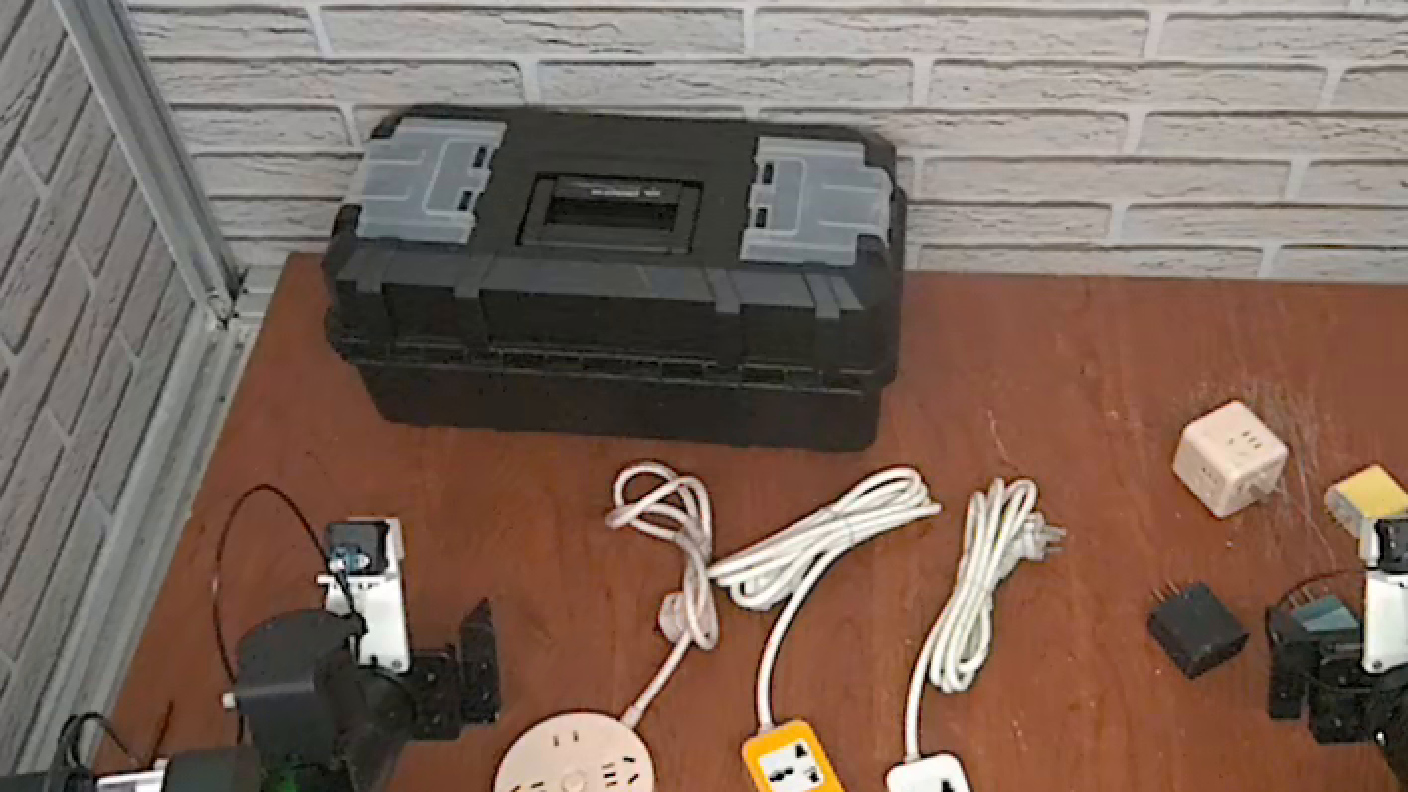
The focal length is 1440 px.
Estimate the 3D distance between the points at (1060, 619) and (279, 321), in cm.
69.7
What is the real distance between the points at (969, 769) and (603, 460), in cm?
37.6
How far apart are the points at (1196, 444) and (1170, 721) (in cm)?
21.2
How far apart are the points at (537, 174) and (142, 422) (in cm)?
40.1
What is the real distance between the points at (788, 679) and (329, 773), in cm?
33.9
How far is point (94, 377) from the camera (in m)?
1.082
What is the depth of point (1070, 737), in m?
0.969
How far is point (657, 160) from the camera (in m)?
1.067
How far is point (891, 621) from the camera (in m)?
1.026
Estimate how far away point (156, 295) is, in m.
1.191
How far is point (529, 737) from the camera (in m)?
0.936
